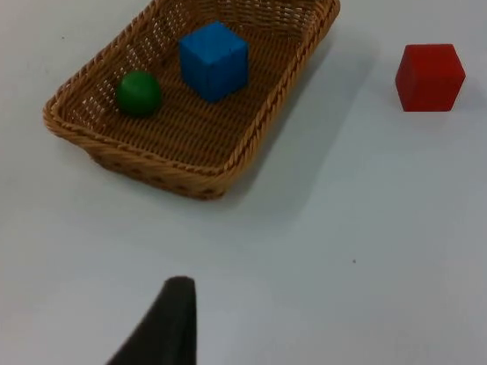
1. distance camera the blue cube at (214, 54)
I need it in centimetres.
About 51.0 centimetres.
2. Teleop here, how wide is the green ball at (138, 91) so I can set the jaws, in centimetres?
About 4.4 centimetres.
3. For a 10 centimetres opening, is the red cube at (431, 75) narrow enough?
Yep.
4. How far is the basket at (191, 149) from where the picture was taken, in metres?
About 0.504 metres.
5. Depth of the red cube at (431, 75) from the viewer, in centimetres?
About 51.9 centimetres.
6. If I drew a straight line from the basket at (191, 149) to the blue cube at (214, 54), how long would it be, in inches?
About 3.7 inches.
